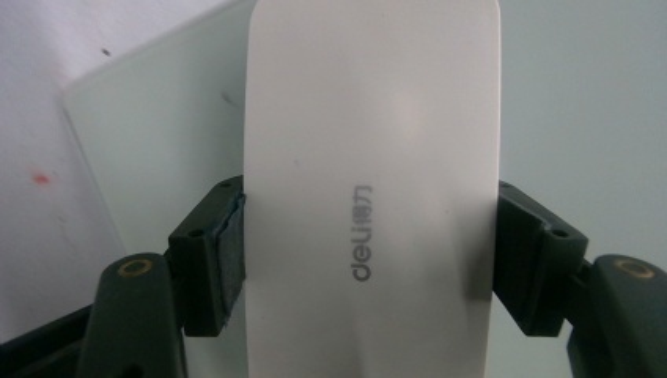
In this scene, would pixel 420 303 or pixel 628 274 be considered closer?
pixel 628 274

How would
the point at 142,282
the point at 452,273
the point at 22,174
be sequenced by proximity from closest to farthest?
the point at 142,282, the point at 452,273, the point at 22,174

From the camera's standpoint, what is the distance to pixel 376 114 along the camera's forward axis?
8.4 centimetres

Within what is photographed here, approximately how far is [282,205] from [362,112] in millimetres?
31

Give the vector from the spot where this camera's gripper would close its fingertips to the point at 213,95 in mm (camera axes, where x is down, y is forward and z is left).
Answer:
(-37, 0, 48)

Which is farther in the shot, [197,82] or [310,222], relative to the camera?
[197,82]

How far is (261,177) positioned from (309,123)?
0.02 metres

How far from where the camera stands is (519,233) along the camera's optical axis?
3.05 inches

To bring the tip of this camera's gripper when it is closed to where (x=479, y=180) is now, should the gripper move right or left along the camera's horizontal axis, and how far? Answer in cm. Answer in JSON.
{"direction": "right", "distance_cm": 2.7}

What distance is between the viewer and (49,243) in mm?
106

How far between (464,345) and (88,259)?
0.12 m

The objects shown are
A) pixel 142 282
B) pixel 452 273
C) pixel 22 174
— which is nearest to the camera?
pixel 142 282

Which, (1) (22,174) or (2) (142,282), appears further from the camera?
(1) (22,174)

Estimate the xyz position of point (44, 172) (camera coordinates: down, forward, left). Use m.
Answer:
(-0.005, 0.111, 0.094)

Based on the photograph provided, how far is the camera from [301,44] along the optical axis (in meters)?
0.09

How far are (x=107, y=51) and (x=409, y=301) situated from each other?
0.15 meters

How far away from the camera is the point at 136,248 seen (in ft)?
0.40

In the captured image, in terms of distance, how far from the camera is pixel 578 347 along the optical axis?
66 mm

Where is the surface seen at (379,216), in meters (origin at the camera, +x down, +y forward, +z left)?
(0.007, 0.084, -0.012)

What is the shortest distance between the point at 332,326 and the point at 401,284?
2.1 cm

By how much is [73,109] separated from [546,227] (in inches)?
5.97

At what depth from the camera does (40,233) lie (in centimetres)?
10.5

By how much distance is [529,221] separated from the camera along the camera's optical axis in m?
0.07

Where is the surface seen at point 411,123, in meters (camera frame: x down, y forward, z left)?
(-0.016, 0.083, -0.019)

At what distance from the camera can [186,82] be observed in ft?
0.37

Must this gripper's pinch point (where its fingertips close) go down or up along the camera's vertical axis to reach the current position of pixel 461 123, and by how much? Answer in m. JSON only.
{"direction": "up", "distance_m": 0.022}

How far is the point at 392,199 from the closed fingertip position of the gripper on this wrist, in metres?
0.03
